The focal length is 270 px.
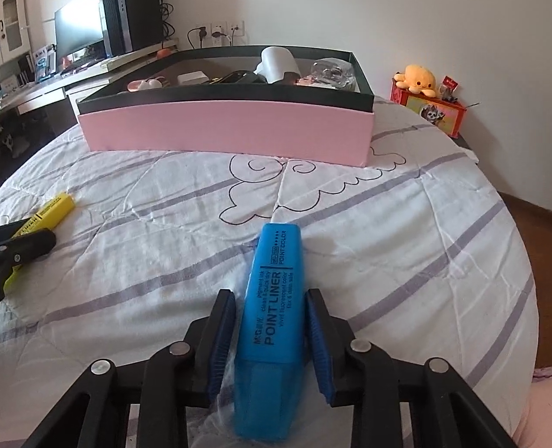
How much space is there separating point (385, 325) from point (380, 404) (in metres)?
0.059

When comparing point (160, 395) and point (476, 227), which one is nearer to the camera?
point (160, 395)

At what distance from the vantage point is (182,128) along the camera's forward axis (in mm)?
204

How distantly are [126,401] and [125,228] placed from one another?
11.9 centimetres

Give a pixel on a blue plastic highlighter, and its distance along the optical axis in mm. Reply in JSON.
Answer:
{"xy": [272, 290], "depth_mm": 110}

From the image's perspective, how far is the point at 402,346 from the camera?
99mm

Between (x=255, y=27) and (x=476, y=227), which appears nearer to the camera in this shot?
(x=476, y=227)

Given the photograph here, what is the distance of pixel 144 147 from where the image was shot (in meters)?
0.224

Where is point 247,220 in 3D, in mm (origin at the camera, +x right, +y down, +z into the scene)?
(-17, -2, 156)

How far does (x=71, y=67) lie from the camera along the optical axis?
1053mm

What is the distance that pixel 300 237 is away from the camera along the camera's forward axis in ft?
0.448

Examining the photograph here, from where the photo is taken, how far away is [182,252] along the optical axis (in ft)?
0.456

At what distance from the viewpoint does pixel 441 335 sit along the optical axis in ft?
0.329

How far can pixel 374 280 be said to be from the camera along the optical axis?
124mm

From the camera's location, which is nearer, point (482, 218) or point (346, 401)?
point (346, 401)

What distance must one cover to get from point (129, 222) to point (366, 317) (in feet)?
0.491

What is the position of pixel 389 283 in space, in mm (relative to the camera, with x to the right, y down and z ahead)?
(57, 29, 123)

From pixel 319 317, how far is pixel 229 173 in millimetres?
132
